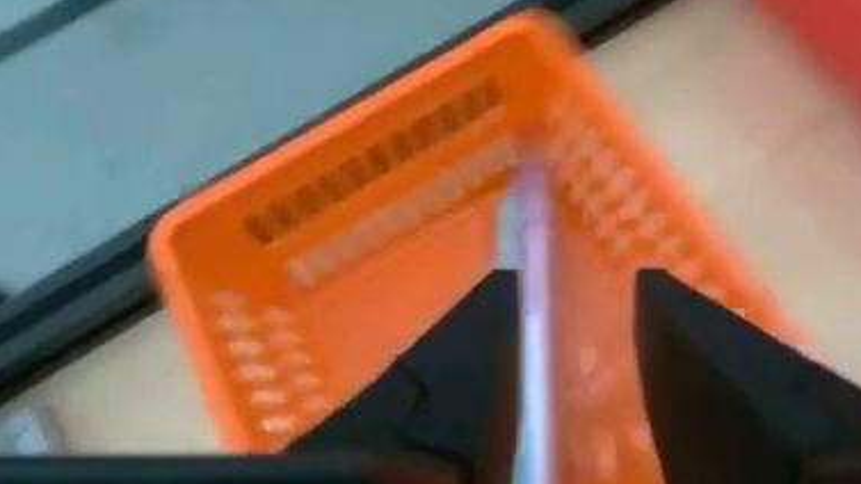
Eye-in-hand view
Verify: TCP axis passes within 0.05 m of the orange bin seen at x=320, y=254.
no
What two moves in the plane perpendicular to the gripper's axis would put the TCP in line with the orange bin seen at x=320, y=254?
left 0.065 m, then down 0.037 m
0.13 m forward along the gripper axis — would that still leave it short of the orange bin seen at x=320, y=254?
no
